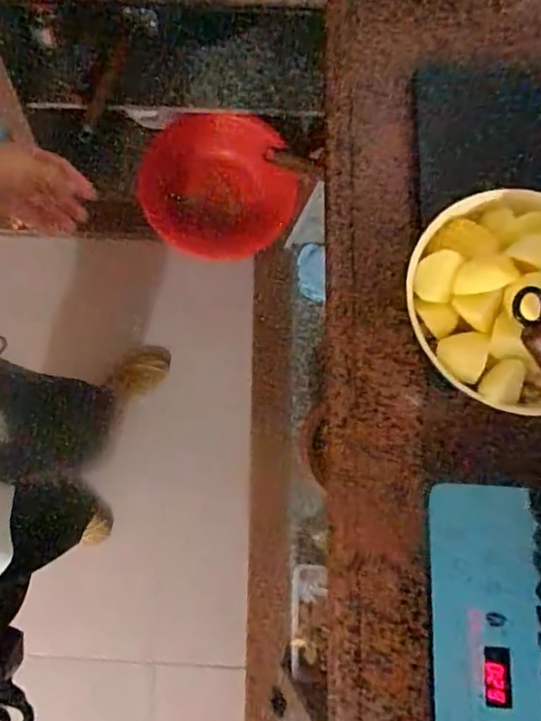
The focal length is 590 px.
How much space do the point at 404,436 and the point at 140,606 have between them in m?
0.903

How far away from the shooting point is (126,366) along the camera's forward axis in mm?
1283

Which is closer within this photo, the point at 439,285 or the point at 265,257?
the point at 439,285

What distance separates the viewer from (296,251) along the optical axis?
135.8cm

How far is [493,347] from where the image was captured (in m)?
0.522

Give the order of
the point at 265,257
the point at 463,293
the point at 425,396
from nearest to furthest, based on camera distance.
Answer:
1. the point at 463,293
2. the point at 425,396
3. the point at 265,257

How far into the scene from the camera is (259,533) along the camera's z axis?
1.284 m

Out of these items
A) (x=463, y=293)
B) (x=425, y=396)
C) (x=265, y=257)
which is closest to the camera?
(x=463, y=293)

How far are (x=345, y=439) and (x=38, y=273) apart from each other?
962mm

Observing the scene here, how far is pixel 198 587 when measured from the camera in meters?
1.265

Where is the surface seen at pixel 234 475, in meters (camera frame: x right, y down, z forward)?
(-0.093, 0.260, 1.329)

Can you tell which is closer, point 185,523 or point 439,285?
point 439,285

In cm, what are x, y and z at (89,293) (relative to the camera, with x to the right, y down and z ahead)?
(-42.5, -15.2, 129.9)

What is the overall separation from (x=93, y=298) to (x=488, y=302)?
3.232ft

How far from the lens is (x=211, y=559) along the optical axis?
1.286 m

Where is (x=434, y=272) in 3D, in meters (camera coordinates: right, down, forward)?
(0.131, -0.074, 0.529)

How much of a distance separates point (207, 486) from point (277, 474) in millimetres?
163

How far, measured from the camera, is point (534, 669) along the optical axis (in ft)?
1.700

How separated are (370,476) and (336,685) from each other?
18.2cm

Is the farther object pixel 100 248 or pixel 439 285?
pixel 100 248

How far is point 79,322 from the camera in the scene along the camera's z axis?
1.298 metres

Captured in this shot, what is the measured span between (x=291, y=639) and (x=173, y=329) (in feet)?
2.224

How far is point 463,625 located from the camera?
1.719ft
